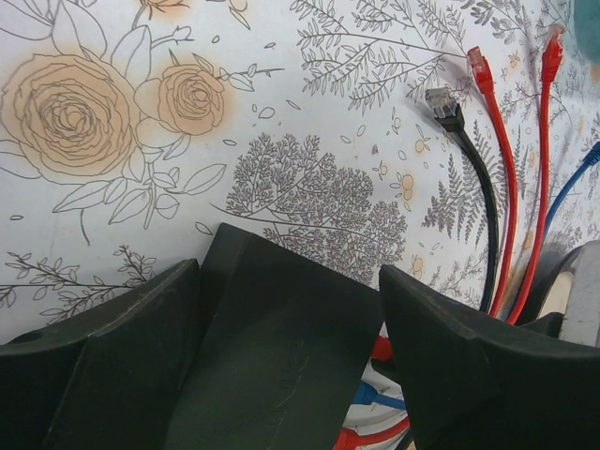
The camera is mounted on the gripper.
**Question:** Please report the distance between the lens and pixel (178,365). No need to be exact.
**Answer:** 0.12 meters.

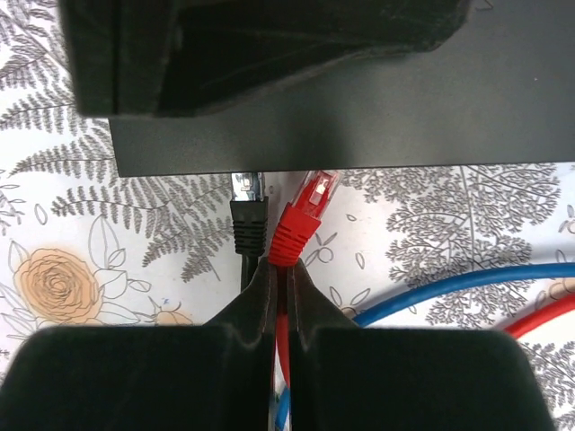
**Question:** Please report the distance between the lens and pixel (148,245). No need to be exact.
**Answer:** 0.15 meters.

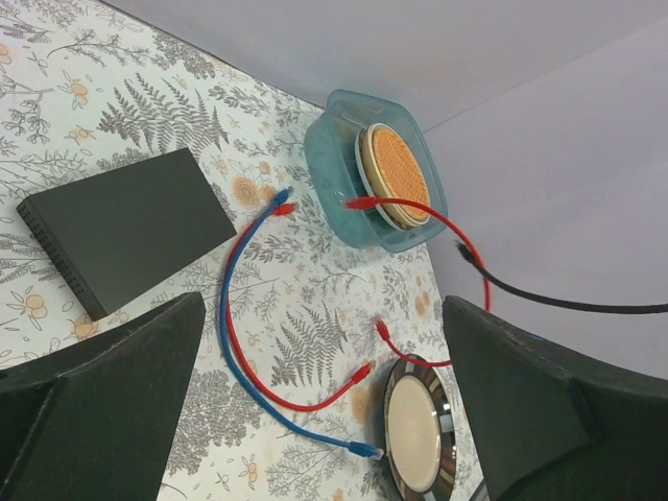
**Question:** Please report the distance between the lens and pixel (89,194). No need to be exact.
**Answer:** 0.31 meters.

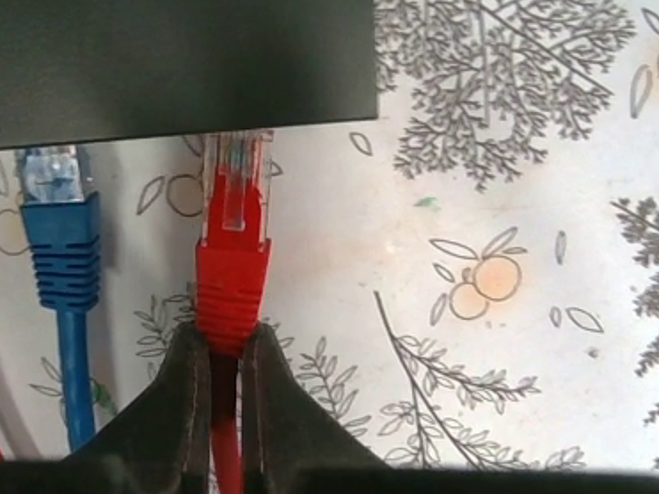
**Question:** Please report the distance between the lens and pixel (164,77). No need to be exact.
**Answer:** 0.11 meters.

